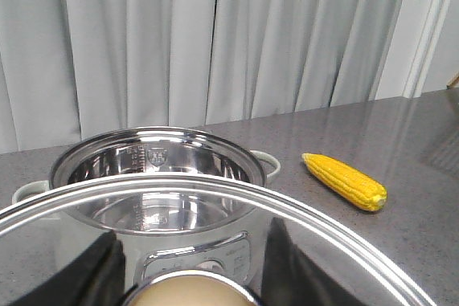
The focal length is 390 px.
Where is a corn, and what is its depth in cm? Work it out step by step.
Position in the image: (347, 181)
Endpoints: (335, 191), (350, 167)
Apparent size = sqrt((350 - 335)^2 + (191 - 167)^2) = 28 px
Physical size: about 4.9 cm
Depth = focal length * physical size / apparent size = 390 * 4.9 / 28 = 68.3 cm
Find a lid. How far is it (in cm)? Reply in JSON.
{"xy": [6, 255], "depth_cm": 50.1}
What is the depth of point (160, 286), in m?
0.099
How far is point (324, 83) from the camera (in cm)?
103.6
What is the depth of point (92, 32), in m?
0.697
